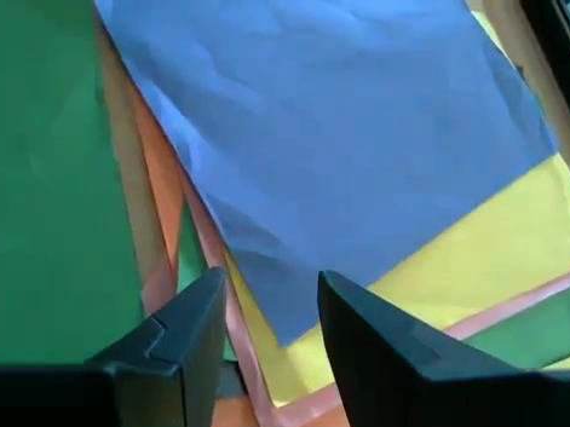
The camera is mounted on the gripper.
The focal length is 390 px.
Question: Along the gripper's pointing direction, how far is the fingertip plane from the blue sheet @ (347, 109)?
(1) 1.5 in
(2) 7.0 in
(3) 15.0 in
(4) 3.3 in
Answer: (2) 7.0 in

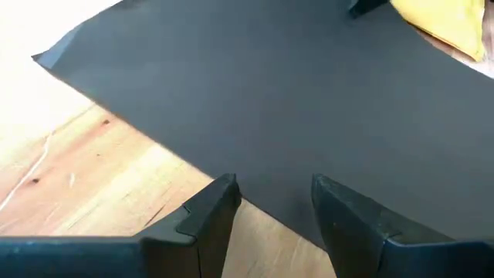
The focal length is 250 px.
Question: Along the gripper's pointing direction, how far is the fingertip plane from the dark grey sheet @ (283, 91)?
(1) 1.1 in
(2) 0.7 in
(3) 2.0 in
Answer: (3) 2.0 in

